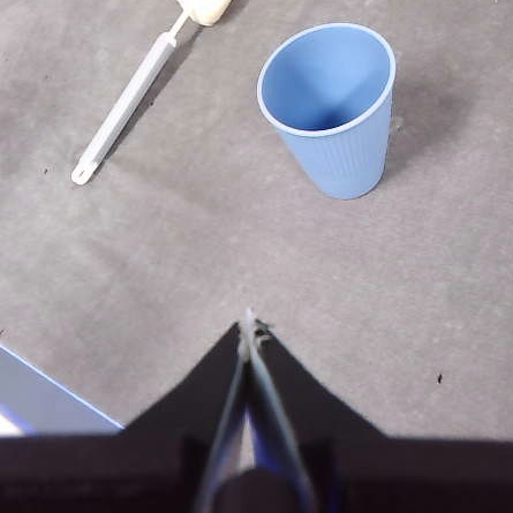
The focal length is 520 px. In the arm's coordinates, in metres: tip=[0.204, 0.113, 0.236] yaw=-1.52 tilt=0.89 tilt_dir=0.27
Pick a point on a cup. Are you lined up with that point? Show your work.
Cup: pixel (325, 83)
Spot straight below the gripper: (340, 443)
Error right in the image: about 0.016 m, after correcting for the viewing angle (in raw pixels, the point is left of the landing spot)
Error up in the image: about 0.228 m
Image right, in the arm's axes = (cos(yaw), sin(yaw)) = (cos(-1.52), sin(-1.52)) = (0.051, -0.999)
Image up, in the arm's axes = (-sin(yaw), cos(yaw)) = (0.999, 0.051)
Move = error right * image right + error up * image up = 0.016 * (0.051, -0.999) + 0.228 * (0.999, 0.051) = (0.229, -0.004) m
Target = tip + move = (0.204, 0.113) + (0.229, -0.004) = (0.433, 0.109) m
Length of the move = sqrt(0.229^2 + (-0.004)^2) = 0.229 m
Lined up (within 0.02 m)? 0.229 >= 0.02, so no
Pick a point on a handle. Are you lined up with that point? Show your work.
Handle: pixel (164, 45)
Spot straight below the gripper: (340, 443)
Error right in the image: about -0.134 m
Error up in the image: about 0.349 m
Image right, in the arm's axes = (cos(yaw), sin(yaw)) = (cos(-1.52), sin(-1.52)) = (0.051, -0.999)
Image up, in the arm's axes = (-sin(yaw), cos(yaw)) = (0.999, 0.051)
Move = error right * image right + error up * image up = -0.134 * (0.051, -0.999) + 0.349 * (0.999, 0.051) = (0.342, 0.152) m
Target = tip + move = (0.204, 0.113) + (0.342, 0.152) = (0.546, 0.265) m
Length of the move = sqrt(0.342^2 + 0.152^2) = 0.374 m
Lined up (within 0.02 m)? 0.374 >= 0.02, so no
